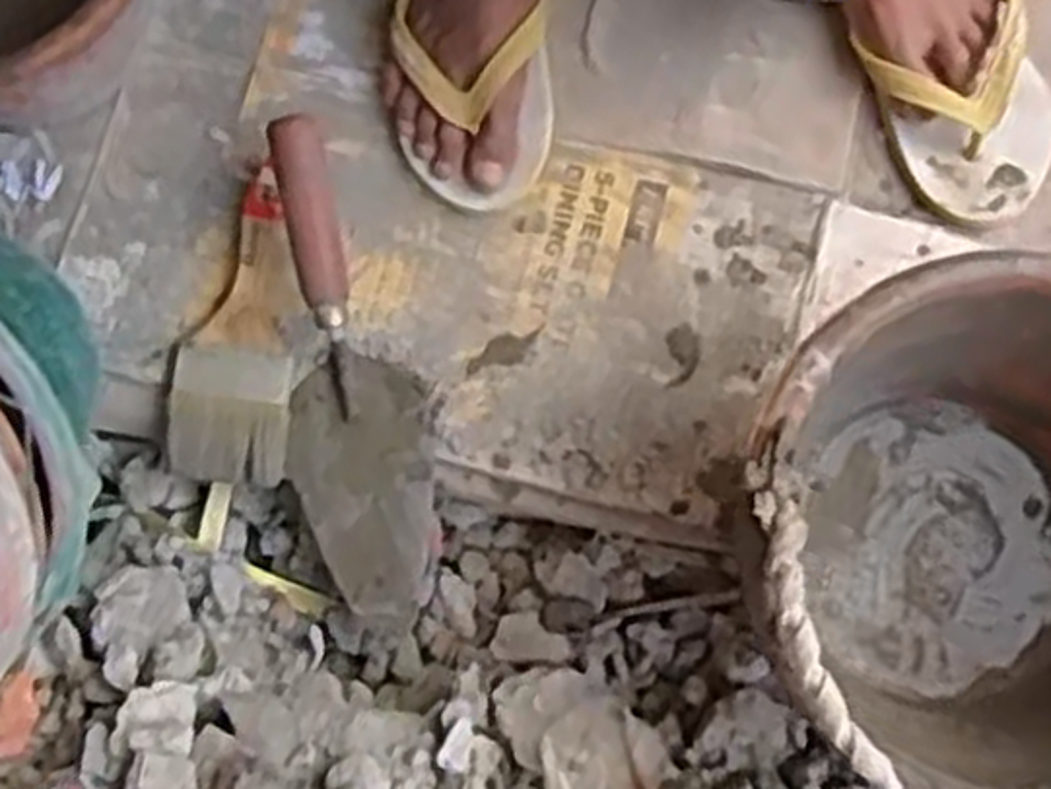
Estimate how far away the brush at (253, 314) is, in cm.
86.8
